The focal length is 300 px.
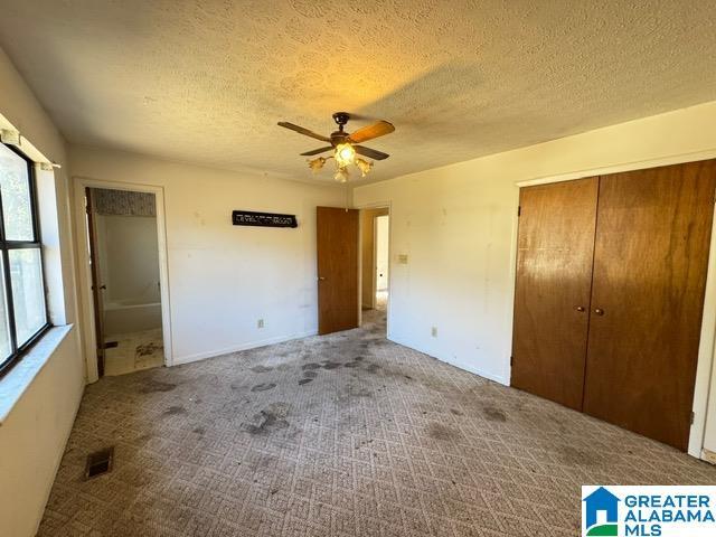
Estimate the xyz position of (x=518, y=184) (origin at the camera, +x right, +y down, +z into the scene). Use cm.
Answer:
(152, -80, 284)

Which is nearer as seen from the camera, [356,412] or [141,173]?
[356,412]

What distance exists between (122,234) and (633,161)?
6857 millimetres

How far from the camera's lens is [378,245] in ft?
25.4

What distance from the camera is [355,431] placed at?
2268mm

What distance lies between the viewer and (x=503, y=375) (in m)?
3.04

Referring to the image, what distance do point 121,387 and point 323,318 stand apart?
2.48m

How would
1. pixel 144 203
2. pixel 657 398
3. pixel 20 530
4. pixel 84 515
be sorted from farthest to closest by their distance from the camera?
pixel 144 203 > pixel 657 398 > pixel 84 515 > pixel 20 530

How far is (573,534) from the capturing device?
1480 mm

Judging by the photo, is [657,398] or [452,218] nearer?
[657,398]

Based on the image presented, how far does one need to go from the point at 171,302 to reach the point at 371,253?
4.01 metres

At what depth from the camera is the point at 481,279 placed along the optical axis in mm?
3193

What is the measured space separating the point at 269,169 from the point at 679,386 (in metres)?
4.23

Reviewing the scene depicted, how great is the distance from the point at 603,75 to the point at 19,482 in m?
3.46

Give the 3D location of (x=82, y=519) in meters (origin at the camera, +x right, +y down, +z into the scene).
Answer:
(-1.41, 1.28, 1.53)

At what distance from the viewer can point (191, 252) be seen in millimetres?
3508

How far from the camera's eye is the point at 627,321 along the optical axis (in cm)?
229

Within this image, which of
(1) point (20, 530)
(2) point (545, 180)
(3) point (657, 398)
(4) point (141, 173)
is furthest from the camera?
(4) point (141, 173)

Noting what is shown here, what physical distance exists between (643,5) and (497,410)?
2640mm

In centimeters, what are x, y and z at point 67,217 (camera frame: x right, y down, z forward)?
(-255, -45, 264)

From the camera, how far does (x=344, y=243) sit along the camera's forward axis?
4.72 metres

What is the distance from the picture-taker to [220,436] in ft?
7.19

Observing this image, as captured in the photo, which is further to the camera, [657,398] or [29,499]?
[657,398]
